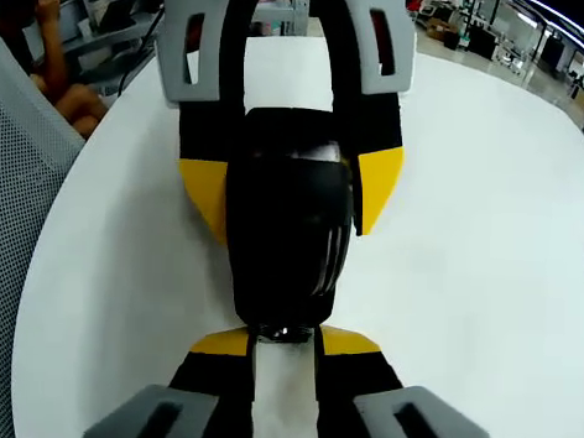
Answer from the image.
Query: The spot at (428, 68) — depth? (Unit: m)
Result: 0.345
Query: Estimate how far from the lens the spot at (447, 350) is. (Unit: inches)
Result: 4.7
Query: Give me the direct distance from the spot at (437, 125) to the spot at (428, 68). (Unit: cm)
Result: 19.6
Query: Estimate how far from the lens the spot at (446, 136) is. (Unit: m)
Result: 0.231
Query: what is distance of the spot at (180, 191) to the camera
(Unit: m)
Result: 0.176
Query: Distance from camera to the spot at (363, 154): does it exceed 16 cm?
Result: No.
